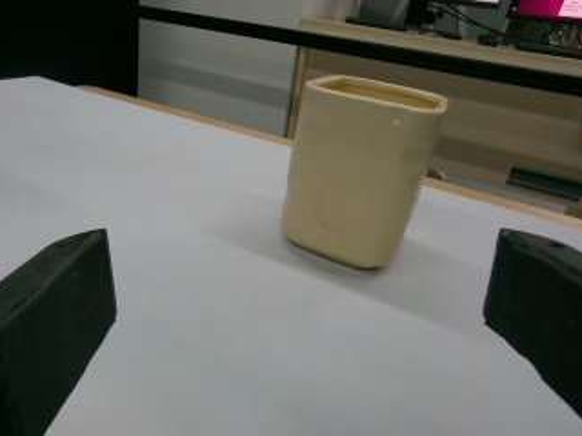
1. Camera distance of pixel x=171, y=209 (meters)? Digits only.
0.3
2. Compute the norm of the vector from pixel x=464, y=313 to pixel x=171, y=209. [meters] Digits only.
0.2
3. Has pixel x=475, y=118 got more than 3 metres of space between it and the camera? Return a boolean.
False
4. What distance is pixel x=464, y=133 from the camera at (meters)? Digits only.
1.4
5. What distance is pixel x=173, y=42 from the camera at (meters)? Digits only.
1.7
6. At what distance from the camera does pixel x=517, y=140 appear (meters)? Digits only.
1.3
